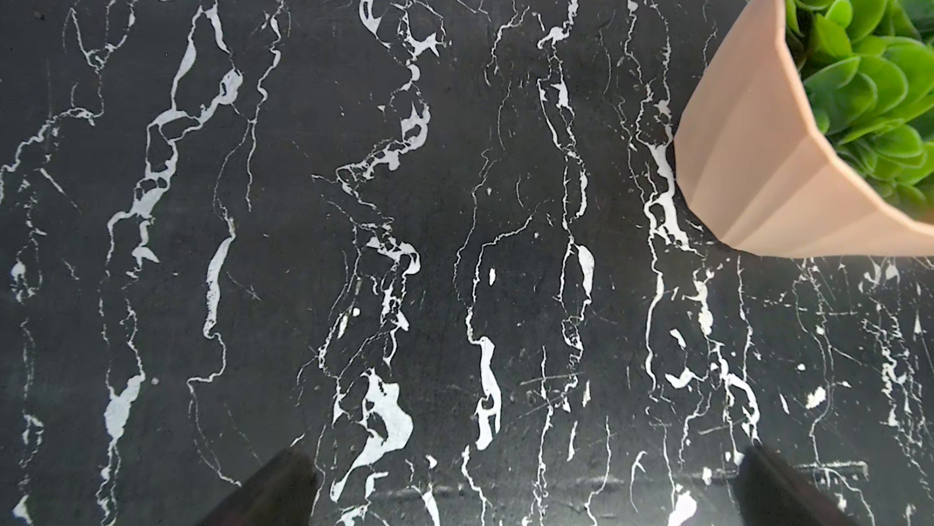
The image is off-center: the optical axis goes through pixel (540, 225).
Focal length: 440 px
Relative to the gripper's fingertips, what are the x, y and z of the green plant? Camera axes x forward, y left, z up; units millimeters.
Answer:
(54, -122, 111)
